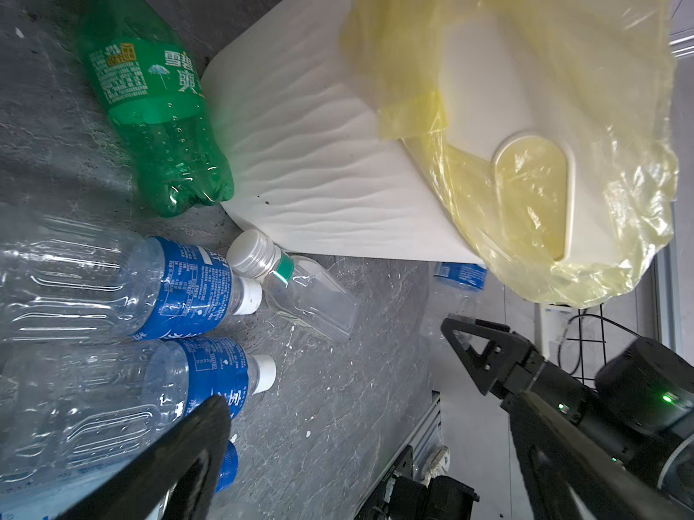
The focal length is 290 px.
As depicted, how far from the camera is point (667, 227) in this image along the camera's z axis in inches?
4.31

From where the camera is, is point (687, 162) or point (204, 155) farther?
point (687, 162)

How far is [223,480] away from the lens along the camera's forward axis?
24.0 cm

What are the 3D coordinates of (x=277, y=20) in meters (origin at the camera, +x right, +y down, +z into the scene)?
(-0.048, -0.156, 0.200)

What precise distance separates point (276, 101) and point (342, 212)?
0.08 metres

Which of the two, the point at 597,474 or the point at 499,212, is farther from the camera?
the point at 499,212

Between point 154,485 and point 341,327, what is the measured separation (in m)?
0.28

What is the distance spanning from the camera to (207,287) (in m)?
0.21

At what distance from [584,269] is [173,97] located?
10.05 inches

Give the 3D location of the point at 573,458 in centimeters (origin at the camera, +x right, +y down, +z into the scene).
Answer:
(5.2, 4.3, 6.5)

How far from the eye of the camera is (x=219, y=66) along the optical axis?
24.7 cm

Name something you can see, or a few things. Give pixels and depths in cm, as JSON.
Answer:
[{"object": "cream ribbed bin", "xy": [316, 148], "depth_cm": 18.6}, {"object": "green bottle", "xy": [158, 117], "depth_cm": 19.2}]

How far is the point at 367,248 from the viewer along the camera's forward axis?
0.786 ft

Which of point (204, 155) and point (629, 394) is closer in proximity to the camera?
point (204, 155)

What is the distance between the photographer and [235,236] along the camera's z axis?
298mm

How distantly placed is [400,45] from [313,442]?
41.3 cm

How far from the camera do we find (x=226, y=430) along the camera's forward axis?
0.10 m

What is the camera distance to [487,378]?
0.30 metres
